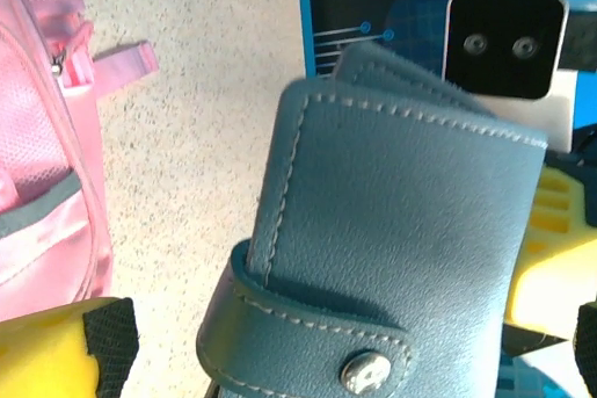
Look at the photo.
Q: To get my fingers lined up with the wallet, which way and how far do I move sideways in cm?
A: right: 0.5 centimetres
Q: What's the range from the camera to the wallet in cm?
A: 7.3 centimetres
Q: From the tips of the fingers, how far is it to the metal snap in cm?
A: 2.0 centimetres
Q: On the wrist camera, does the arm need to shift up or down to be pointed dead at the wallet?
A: up
